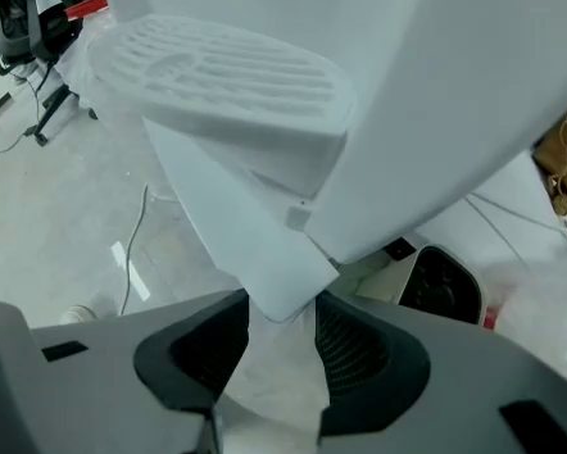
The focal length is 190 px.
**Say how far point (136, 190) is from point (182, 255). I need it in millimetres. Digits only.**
273

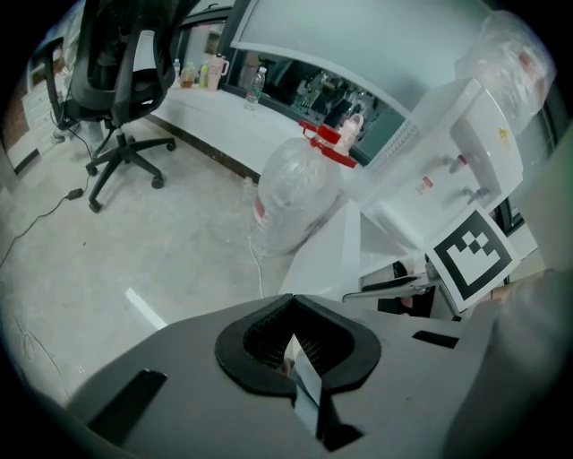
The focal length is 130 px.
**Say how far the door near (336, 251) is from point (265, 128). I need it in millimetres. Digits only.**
649

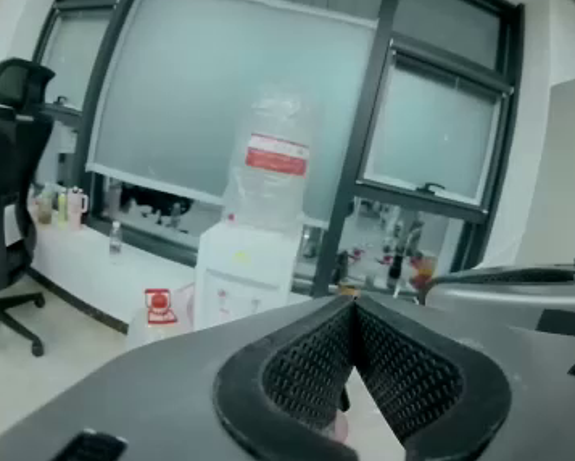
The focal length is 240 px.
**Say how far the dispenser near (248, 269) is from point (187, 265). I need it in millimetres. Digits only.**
844

